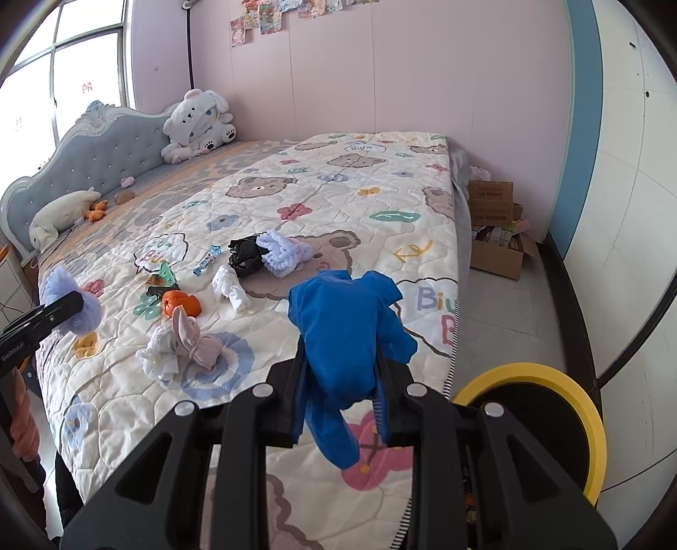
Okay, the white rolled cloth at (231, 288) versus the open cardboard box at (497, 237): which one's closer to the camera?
the white rolled cloth
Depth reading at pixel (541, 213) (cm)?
125.5 cm
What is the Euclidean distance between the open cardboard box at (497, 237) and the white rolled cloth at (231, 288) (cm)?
148.3 cm
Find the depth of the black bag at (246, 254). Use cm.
38.1 cm
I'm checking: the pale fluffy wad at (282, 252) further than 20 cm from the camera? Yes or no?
yes
